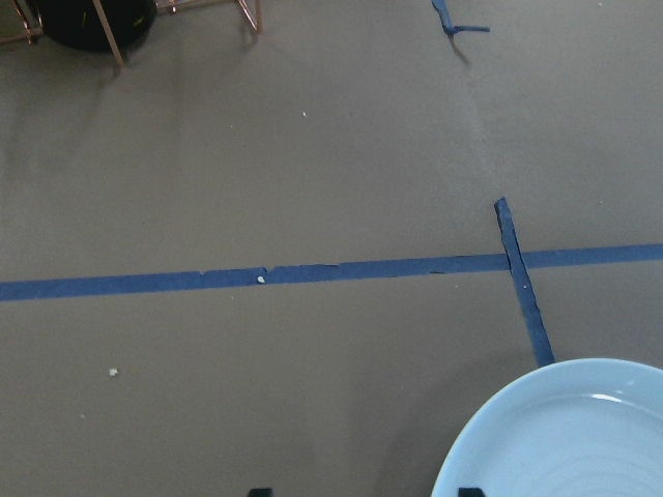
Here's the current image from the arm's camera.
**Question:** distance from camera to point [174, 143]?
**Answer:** 27.3 cm

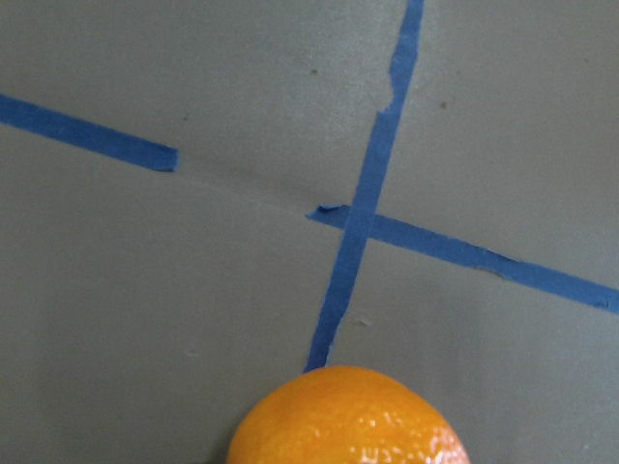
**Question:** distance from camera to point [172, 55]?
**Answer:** 16.6 cm

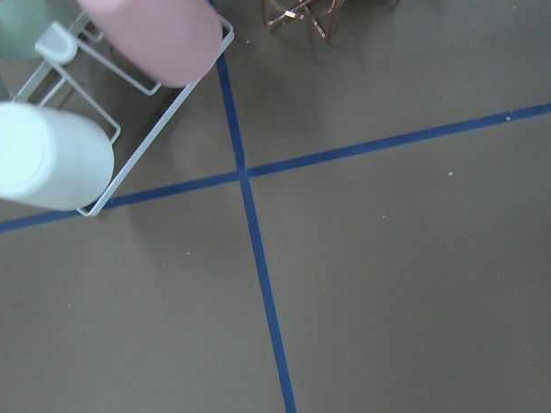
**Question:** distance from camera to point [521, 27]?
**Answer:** 41.1 cm

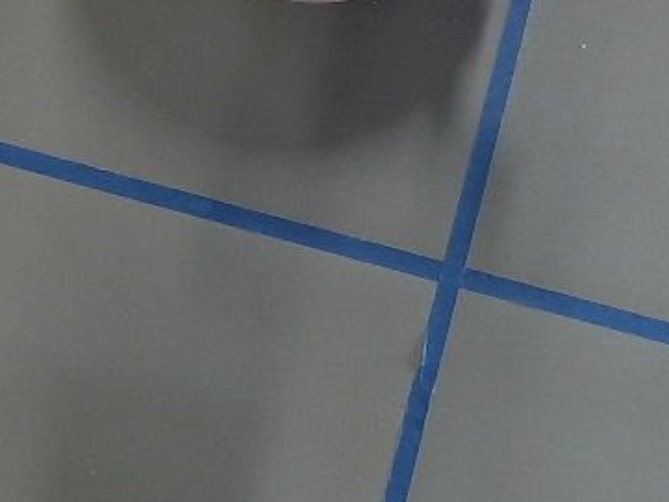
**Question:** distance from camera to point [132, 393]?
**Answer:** 37.9 cm

